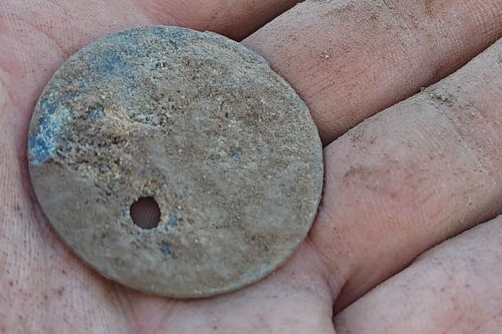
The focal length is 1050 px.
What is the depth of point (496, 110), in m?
0.14
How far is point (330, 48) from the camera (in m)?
0.15
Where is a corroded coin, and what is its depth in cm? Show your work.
Location: (174, 162)
Edge pixels: (36, 105), (312, 216)
Span in pixels = √((312 − 36)² + (216 − 105)²) = 297 px
True span ≈ 3.8 cm
Depth = focal length × true span ÷ span in pixels = 1050 × 3.8 ÷ 297 = 13.4 cm
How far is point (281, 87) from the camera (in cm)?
14.2
